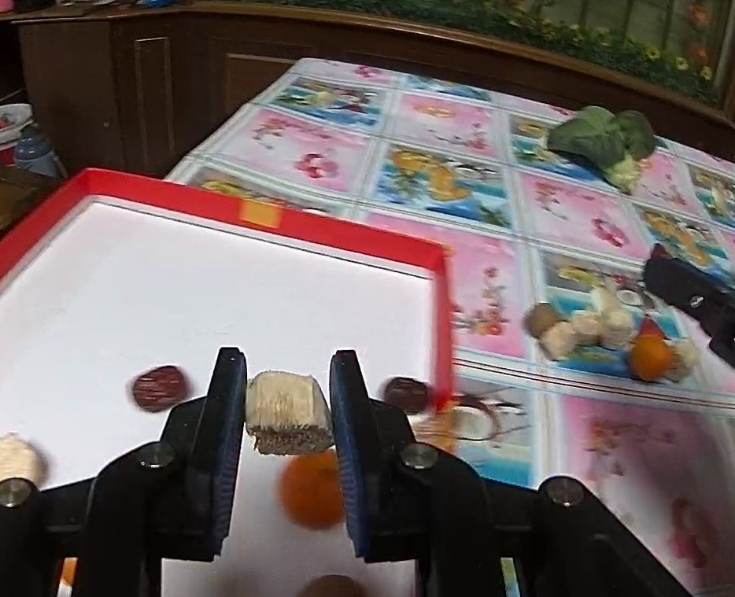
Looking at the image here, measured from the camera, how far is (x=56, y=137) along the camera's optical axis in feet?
4.455

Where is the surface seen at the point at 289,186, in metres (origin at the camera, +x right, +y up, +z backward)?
(-0.064, 0.092, -0.391)

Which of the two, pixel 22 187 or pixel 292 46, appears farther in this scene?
pixel 292 46

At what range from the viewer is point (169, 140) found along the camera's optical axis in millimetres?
1435

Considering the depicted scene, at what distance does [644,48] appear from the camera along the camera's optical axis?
3.847ft

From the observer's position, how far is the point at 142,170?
1461mm

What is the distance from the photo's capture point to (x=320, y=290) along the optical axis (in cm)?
29.2

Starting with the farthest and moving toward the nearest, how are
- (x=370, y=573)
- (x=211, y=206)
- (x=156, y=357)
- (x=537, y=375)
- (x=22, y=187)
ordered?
1. (x=22, y=187)
2. (x=211, y=206)
3. (x=537, y=375)
4. (x=156, y=357)
5. (x=370, y=573)

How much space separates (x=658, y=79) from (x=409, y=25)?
794mm

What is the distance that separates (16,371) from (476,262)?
30.6 centimetres

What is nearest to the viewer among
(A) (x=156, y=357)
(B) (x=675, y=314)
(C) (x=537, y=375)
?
(A) (x=156, y=357)

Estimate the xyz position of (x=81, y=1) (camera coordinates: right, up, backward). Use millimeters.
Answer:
(-910, 959, -1157)

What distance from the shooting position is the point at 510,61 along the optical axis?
118.3 centimetres

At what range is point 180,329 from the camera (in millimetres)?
245

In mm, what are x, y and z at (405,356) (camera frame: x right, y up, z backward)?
(21, -32, -267)

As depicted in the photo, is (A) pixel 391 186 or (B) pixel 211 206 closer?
(B) pixel 211 206

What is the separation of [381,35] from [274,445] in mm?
1306

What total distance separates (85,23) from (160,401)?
1.417 m

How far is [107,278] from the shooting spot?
257 mm

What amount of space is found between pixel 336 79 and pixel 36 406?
56.4 cm

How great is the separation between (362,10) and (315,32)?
15.5cm

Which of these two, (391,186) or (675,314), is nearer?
(675,314)

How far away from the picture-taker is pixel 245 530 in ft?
0.579
